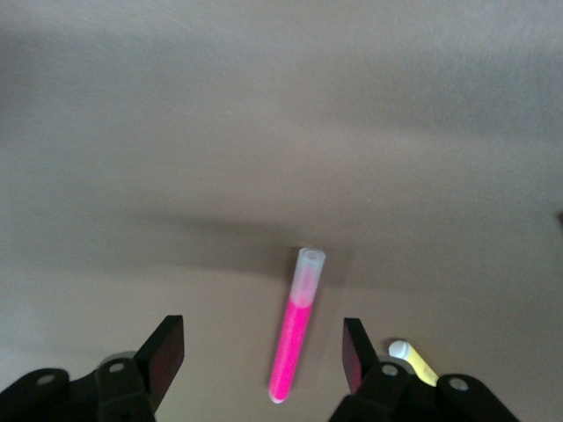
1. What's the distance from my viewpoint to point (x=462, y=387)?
It's roughly 99 millimetres from the lens.
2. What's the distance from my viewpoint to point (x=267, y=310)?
It's roughly 228 millimetres from the lens.
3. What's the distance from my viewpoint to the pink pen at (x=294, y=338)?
It's roughly 226 millimetres from the lens.
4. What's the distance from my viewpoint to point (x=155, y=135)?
It's roughly 183 millimetres from the lens.
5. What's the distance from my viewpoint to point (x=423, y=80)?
It's roughly 158 millimetres from the lens.
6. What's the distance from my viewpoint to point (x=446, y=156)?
It's roughly 172 millimetres from the lens.
